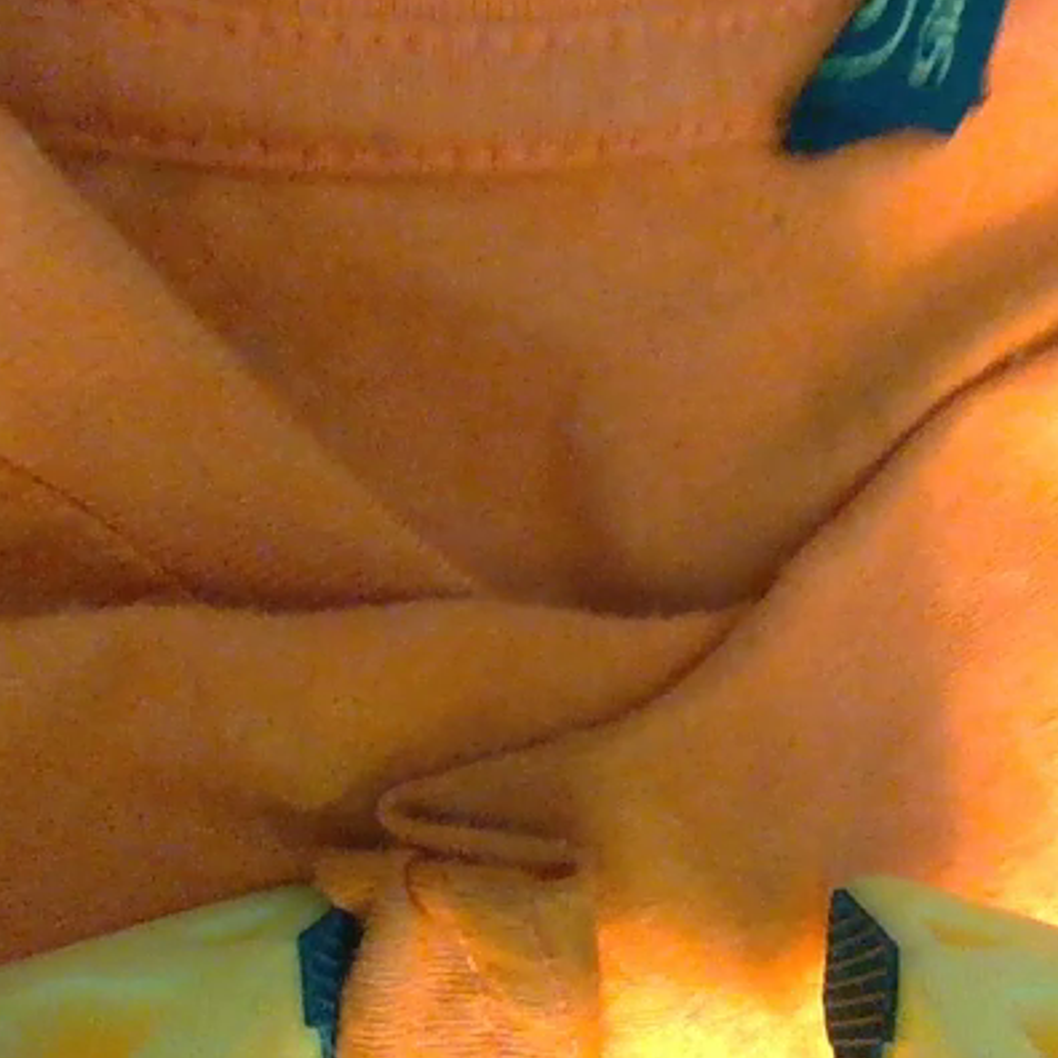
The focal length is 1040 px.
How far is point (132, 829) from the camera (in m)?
0.080
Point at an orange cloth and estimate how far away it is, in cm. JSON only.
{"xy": [329, 431], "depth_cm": 8.6}
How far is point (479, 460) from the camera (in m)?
0.089
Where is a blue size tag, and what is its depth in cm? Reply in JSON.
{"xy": [907, 62], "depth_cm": 8.9}
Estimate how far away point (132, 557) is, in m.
0.079
